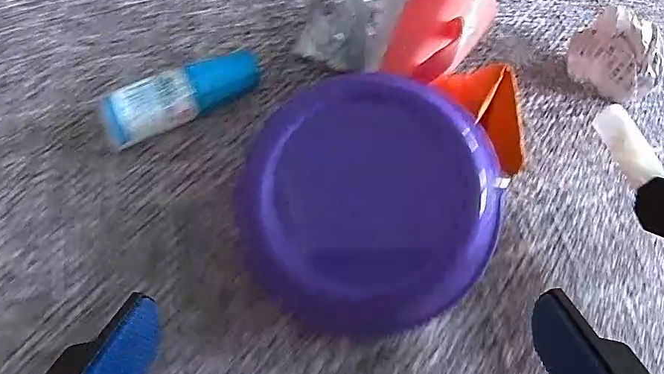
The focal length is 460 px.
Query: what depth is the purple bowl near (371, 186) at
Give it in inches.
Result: About 4.5 in
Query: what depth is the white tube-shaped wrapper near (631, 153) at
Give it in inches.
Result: About 5.4 in
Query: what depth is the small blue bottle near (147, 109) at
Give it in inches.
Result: About 5.2 in
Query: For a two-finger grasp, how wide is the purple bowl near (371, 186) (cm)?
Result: About 6.6 cm
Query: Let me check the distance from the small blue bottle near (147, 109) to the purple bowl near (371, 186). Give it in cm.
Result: About 7.4 cm
